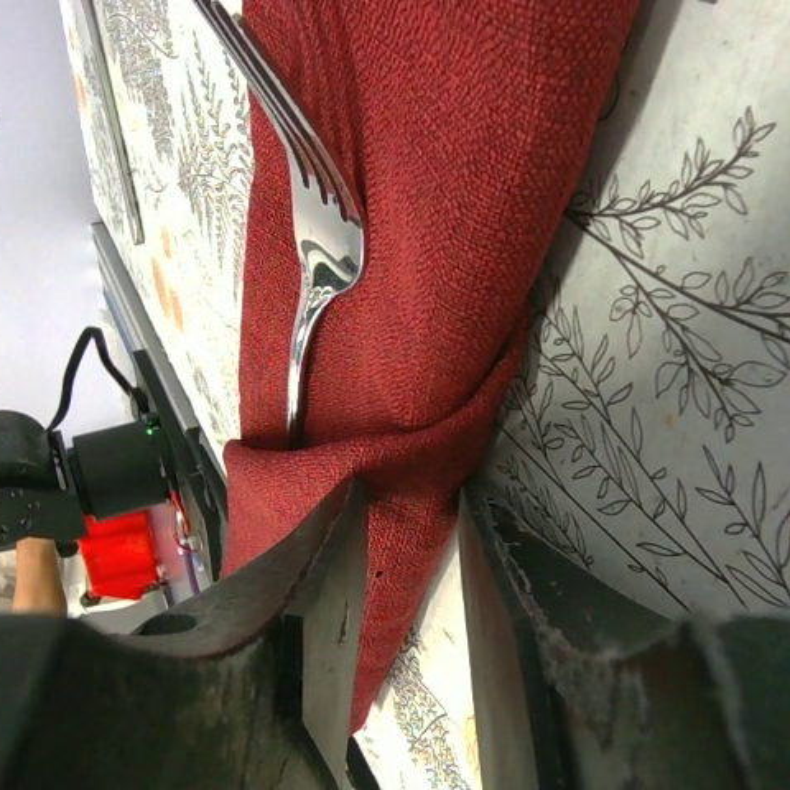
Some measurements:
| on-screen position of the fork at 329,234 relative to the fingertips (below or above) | above |
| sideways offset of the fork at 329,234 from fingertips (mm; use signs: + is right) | -17 |
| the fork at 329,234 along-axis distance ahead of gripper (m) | 0.04 |
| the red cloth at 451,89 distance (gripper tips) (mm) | 81 |
